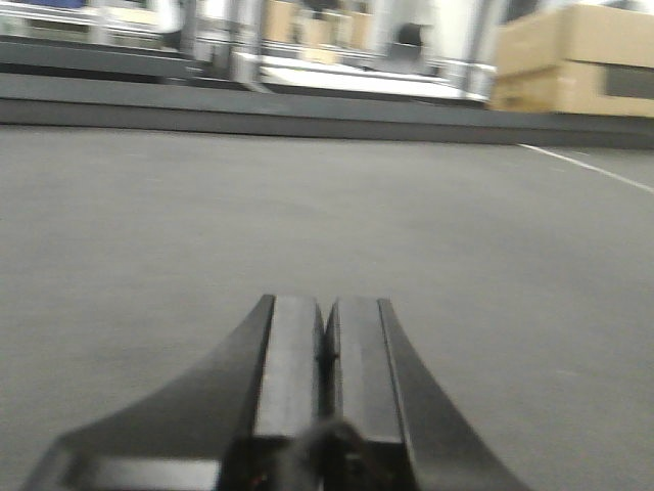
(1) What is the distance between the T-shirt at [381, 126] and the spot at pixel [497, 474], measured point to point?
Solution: No T-shirt in view, so I can't say.
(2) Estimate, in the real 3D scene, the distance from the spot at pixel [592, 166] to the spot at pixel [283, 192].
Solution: 32.4 inches
